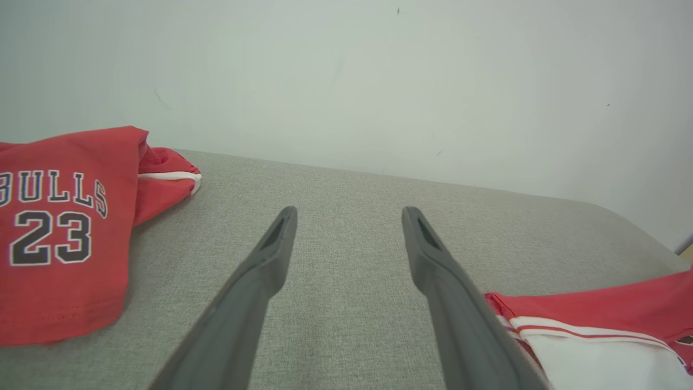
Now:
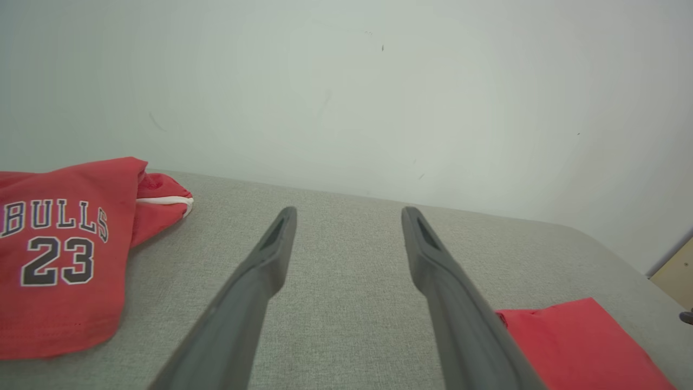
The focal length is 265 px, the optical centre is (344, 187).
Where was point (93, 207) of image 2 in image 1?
[89, 179]
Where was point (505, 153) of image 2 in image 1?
[530, 126]
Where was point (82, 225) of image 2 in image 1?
[77, 199]
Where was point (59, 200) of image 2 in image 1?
[51, 171]
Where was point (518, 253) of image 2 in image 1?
[547, 231]
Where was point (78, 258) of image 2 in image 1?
[73, 234]
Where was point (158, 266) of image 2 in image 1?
[166, 245]
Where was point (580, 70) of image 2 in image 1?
[613, 33]
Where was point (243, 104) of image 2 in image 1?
[250, 77]
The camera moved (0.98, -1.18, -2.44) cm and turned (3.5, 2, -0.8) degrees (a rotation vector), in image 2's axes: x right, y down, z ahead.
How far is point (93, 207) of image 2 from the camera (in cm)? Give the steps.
Match in image 1: (89, 179)
Lens distortion: too large to triangulate
Depth by eye ≈ 18.6 cm
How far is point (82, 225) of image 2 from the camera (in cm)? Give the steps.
Match in image 1: (77, 199)
Lens distortion: too large to triangulate
Depth by eye ≈ 17.4 cm
